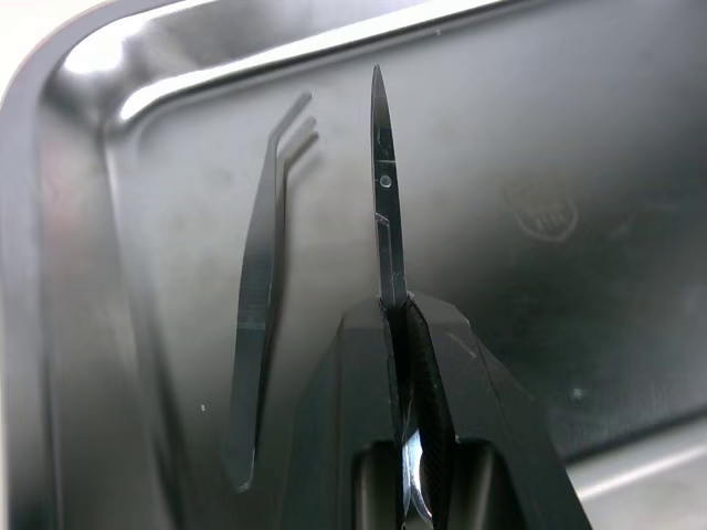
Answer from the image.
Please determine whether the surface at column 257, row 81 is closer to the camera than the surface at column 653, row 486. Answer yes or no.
No.
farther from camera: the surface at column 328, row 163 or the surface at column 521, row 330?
The surface at column 328, row 163.
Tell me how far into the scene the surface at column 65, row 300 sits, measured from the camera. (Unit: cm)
11.7cm.
